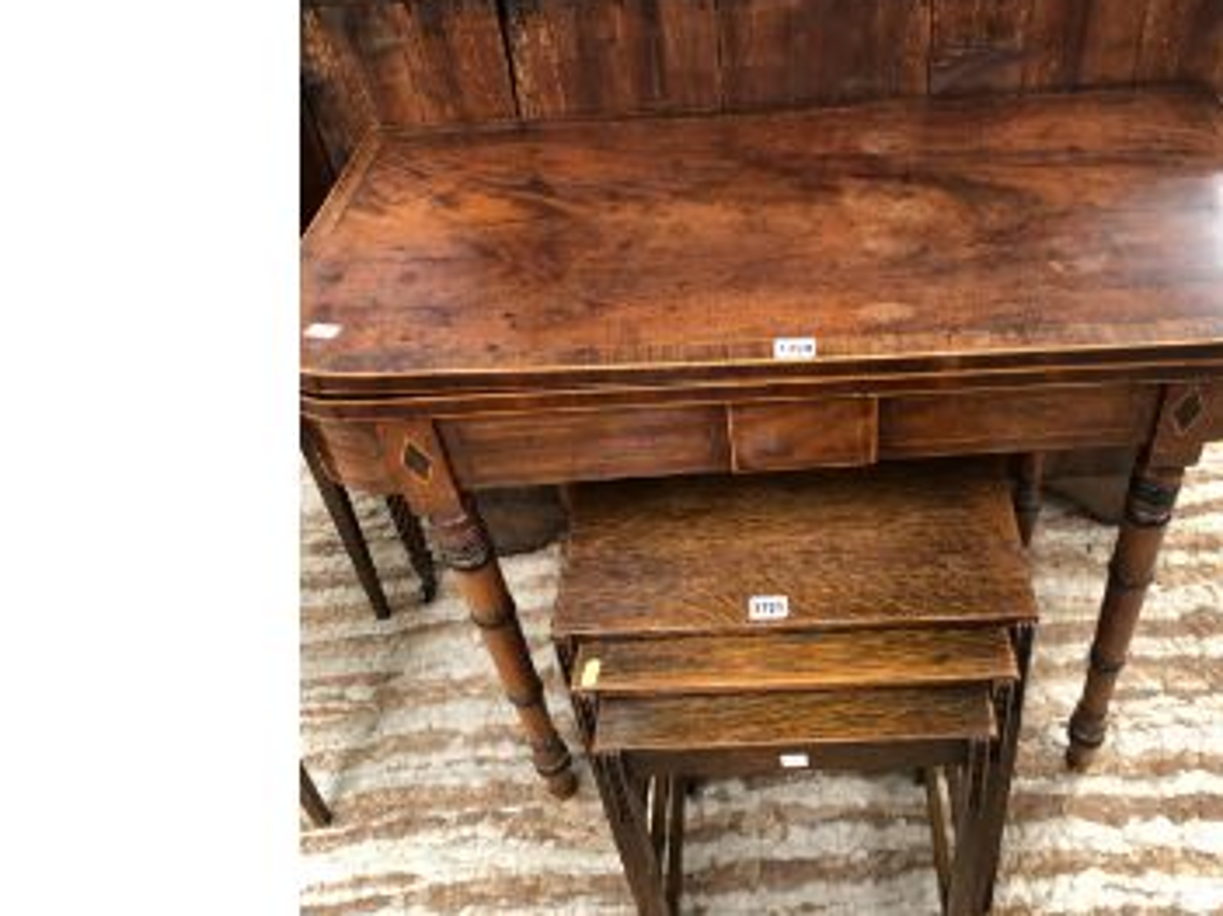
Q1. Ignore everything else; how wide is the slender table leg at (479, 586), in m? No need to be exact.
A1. 0.04

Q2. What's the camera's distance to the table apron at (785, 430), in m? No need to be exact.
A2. 1.21

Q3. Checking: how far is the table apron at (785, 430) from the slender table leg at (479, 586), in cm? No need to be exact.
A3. 43

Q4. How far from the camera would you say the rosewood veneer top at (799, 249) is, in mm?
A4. 1271

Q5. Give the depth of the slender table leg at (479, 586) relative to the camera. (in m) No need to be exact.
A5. 1.41

